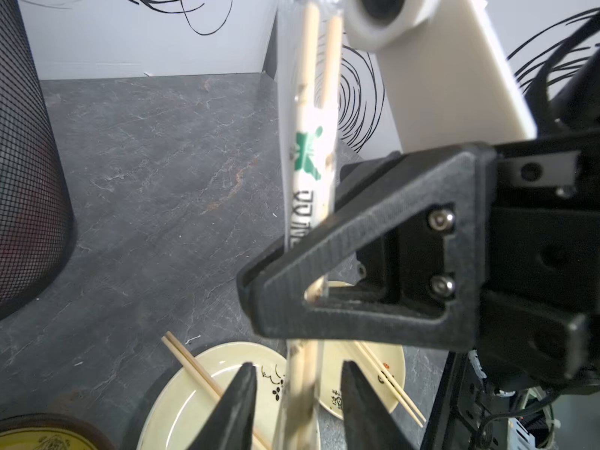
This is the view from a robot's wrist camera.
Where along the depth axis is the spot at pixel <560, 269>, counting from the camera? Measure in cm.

About 7.4 cm

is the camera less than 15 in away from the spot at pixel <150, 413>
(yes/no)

Yes

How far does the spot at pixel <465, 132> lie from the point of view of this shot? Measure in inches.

About 3.9 in

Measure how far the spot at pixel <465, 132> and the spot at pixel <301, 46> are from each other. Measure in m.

About 0.071 m

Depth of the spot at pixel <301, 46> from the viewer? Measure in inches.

About 2.7 in

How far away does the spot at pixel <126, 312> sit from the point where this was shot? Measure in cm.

About 24.8 cm

